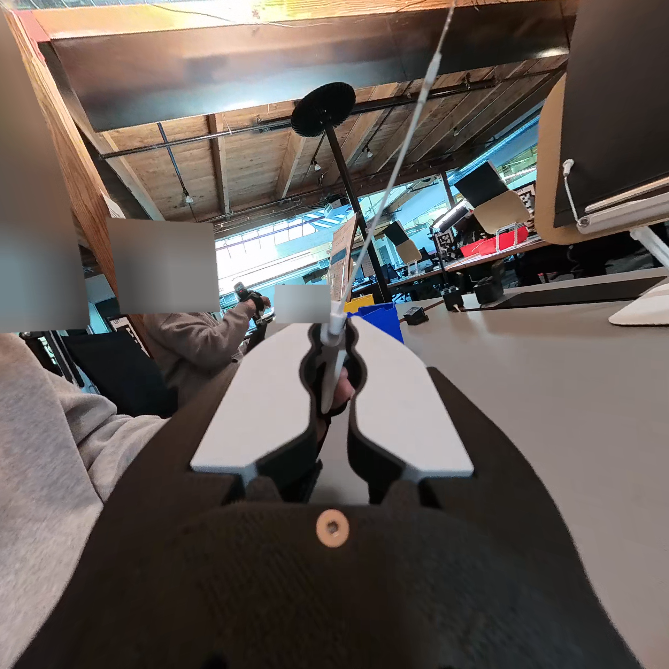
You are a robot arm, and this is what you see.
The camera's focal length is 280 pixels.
(1) Give me the range from the camera to the spot at pixel 468,0. [m] No need to be exact.
Solution: 2.5
(2) Find out if the spot at pixel 71,21 is farther than 0.77m from the camera
(Y/N)
Solution: Y
(3) I want the one farther from the camera, the spot at pixel 105,81 or the spot at pixel 396,229.
Solution: spot at pixel 396,229
(4) What's the depth to the spot at pixel 158,136? [m] No need to be exact.
Solution: 3.4
(5) Of the spot at pixel 166,445 and the spot at pixel 626,584, which has the smaller depth?
Solution: spot at pixel 166,445
(6) What's the 3D distance the spot at pixel 71,21 to the spot at pixel 626,584? [m] No need to be exact.
Solution: 3.0
(7) Distance from the spot at pixel 468,0 to the spot at pixel 158,136? [m] No need to be exact.
Solution: 3.5
